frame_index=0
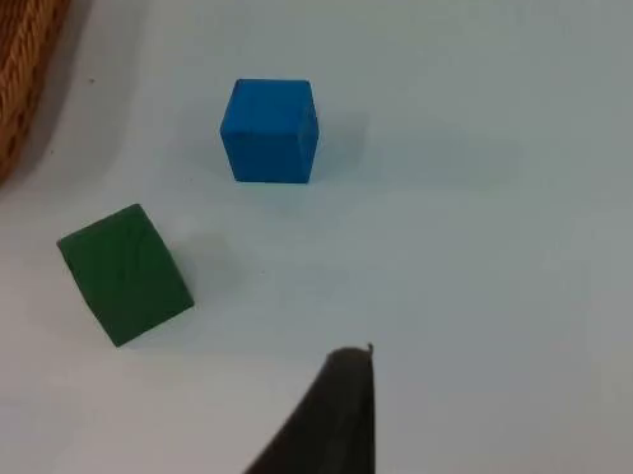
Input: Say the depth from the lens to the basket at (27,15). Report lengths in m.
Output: Looks like 0.541 m.
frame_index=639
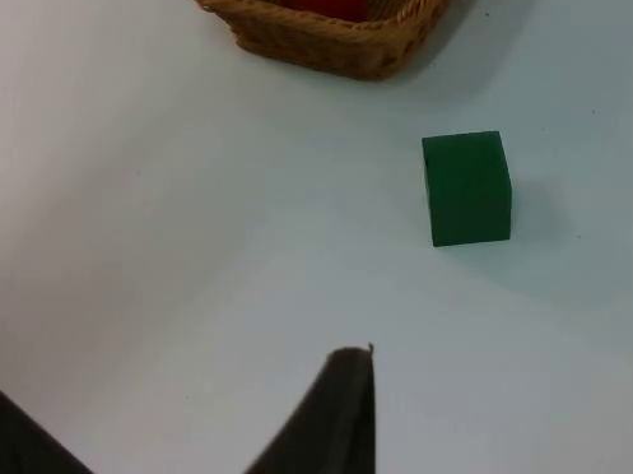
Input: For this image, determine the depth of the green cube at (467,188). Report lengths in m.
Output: Maybe 0.454 m.
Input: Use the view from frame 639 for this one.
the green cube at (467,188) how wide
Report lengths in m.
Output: My estimate is 0.049 m.
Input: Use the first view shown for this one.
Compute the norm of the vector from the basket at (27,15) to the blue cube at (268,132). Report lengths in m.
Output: Roughly 0.204 m.
